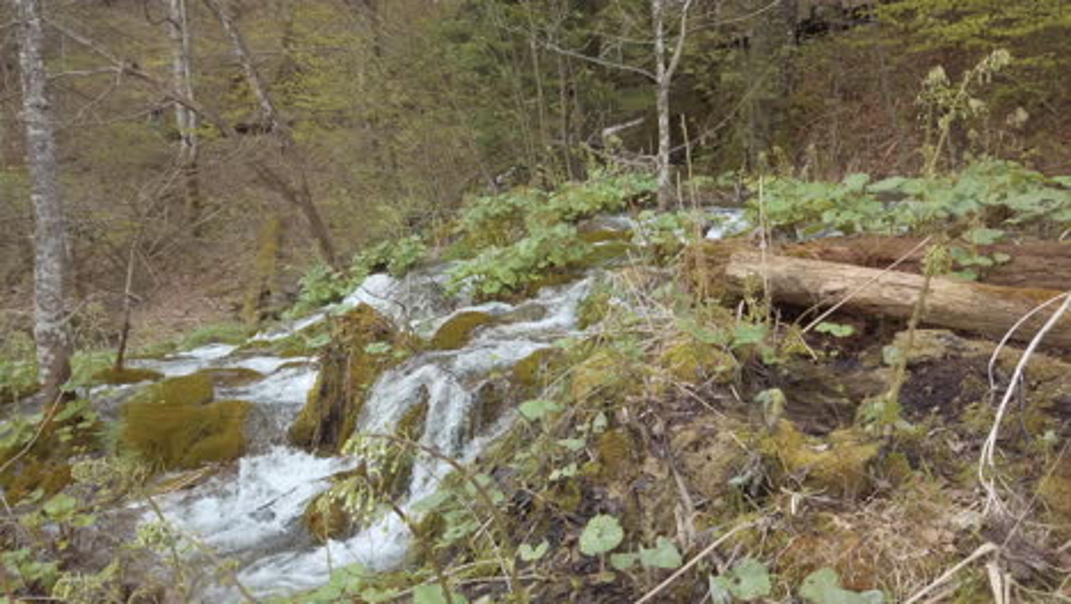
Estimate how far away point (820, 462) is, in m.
2.070
